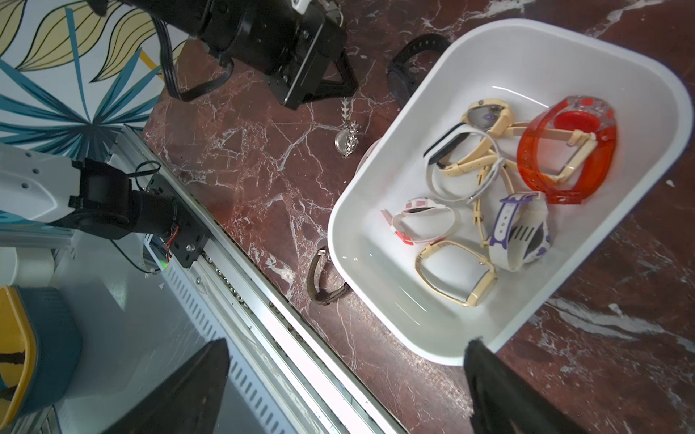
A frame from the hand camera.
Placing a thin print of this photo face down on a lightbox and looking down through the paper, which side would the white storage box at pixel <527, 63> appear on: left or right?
Left.
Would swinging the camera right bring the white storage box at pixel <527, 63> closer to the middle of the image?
Yes.
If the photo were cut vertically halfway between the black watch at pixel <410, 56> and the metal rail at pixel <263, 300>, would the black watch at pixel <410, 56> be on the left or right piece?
Right.
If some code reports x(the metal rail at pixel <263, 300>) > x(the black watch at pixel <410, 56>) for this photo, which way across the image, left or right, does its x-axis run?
Left.
